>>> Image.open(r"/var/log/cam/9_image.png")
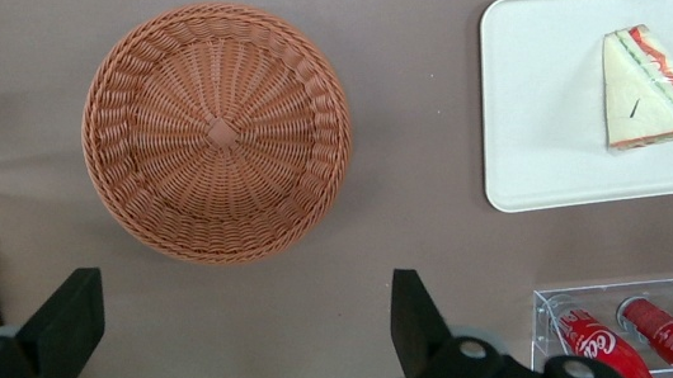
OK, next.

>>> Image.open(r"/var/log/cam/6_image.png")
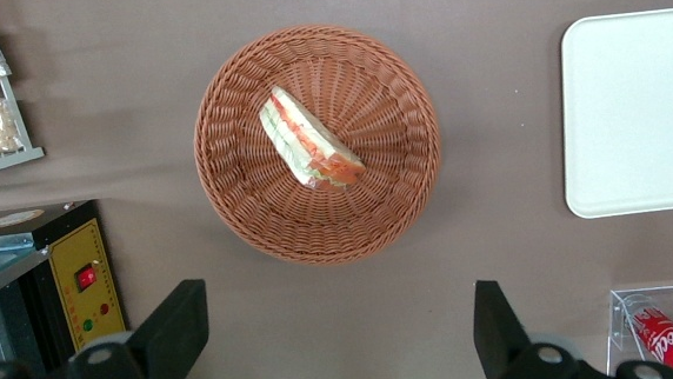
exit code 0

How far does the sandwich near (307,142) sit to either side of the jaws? Roughly 6.2 cm left.
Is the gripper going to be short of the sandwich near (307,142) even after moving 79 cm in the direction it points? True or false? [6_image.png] false
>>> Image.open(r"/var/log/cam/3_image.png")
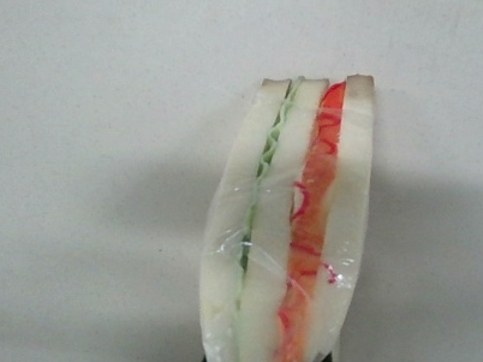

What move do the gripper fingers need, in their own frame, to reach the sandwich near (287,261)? 0.6 cm right, 4.2 cm up and 2.5 cm back to reach the sandwich near (287,261).
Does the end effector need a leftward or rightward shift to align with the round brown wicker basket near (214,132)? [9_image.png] For the round brown wicker basket near (214,132), it's left.
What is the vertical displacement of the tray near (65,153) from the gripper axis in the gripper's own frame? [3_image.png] That's 6.9 cm up, gripper frame.
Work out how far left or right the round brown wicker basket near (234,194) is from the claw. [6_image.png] Best guess: 16.8 cm left.
